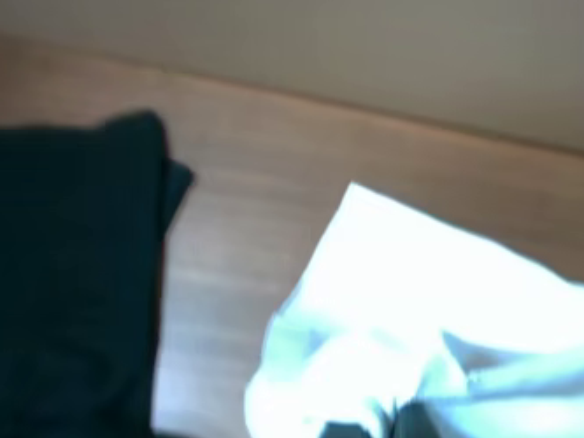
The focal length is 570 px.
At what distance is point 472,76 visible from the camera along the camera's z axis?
443mm

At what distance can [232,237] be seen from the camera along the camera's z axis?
0.51 metres

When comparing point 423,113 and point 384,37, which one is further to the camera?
point 423,113

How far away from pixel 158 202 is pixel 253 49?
15.6cm

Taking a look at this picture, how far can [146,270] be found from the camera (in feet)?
1.65

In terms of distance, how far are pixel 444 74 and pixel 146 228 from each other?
28.4 cm

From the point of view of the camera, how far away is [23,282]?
50.8cm

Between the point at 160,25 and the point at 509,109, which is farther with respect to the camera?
the point at 160,25

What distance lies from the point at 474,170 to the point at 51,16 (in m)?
0.40

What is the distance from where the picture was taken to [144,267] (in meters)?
0.50

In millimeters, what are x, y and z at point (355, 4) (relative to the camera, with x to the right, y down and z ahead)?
(46, -154, 407)

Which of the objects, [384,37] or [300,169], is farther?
[300,169]

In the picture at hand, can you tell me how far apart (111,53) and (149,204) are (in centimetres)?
16.3

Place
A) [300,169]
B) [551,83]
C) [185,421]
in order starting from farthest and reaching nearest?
[300,169] > [185,421] > [551,83]

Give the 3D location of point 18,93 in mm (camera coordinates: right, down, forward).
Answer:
(-256, -120, 590)

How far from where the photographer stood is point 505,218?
0.49 m

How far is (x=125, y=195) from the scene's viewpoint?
0.53 metres

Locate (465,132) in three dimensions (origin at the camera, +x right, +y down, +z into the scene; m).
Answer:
(0.166, -0.083, 0.525)

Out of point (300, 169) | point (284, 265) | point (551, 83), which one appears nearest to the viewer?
point (551, 83)

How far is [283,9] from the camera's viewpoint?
437 mm

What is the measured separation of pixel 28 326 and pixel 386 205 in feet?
1.00

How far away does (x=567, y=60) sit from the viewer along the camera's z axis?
1.283 ft
